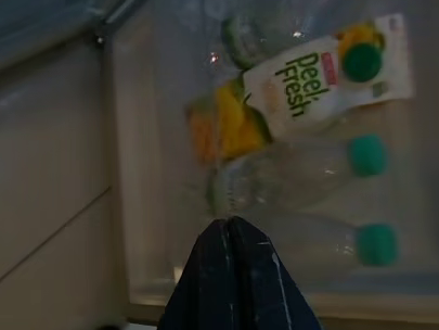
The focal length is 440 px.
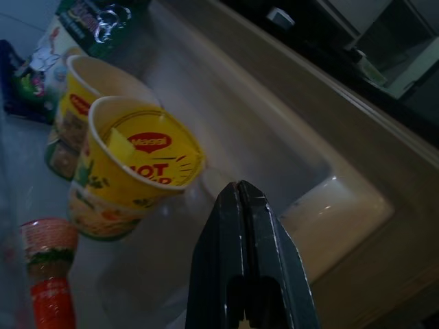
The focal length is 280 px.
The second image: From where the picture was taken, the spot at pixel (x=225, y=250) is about 0.069 m away.
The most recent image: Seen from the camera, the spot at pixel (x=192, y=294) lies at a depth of 0.070 m.
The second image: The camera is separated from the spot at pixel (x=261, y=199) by 0.089 m.
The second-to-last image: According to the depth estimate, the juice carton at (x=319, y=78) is 0.341 m from the camera.
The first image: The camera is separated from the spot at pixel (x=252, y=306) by 0.074 m.
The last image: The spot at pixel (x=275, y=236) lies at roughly 0.076 m from the camera.
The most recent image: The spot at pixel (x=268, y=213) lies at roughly 0.083 m from the camera.
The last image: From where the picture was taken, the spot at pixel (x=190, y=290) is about 0.072 m away.
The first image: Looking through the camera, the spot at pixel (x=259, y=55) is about 0.376 m away.
